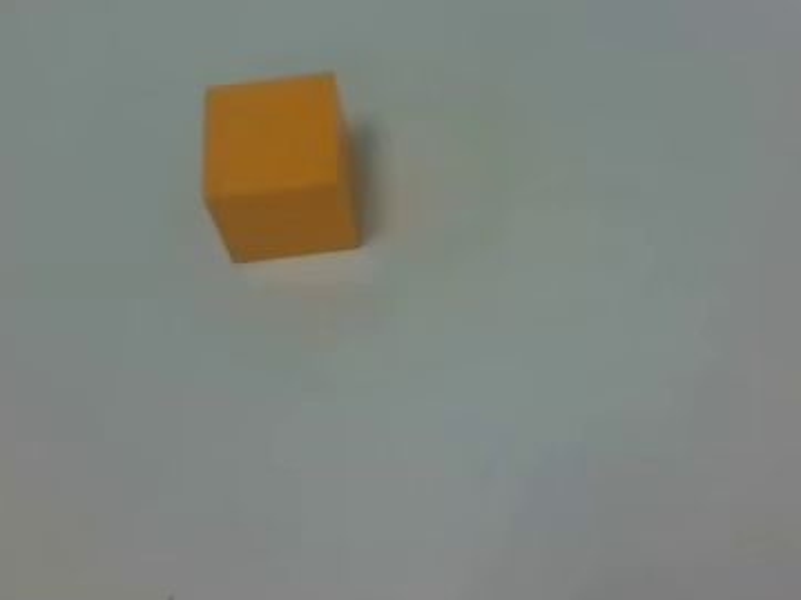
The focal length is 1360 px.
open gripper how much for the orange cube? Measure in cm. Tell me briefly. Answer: roughly 3.7 centimeters
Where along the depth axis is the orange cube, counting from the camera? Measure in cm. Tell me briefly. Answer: 33.1 centimeters.
